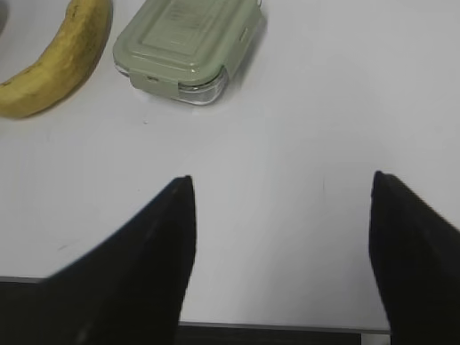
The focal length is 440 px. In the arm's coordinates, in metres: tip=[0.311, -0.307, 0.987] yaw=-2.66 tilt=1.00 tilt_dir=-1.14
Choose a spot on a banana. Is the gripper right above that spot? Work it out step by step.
Banana: pixel (66, 64)
Where the gripper would land: (253, 325)
Error right in the image ~ -0.178 m
Error up in the image ~ 0.221 m
Image right, in the arm's axes = (cos(yaw), sin(yaw)) = (cos(-2.66), sin(-2.66)) = (-0.886, -0.463)
Image up, in the arm's axes = (-sin(yaw), cos(yaw)) = (0.463, -0.886)
Move = error right * image right + error up * image up = -0.178 * (-0.886, -0.463) + 0.221 * (0.463, -0.886) = (0.260, -0.113) m
New position = tip + move = (0.311, -0.307) + (0.260, -0.113) = (0.571, -0.420) m
Distance to move = sqrt(0.260**2 + (-0.113)**2) = 0.283 m
Lined up (within 0.02 m)? 0.283 >= 0.02, so no
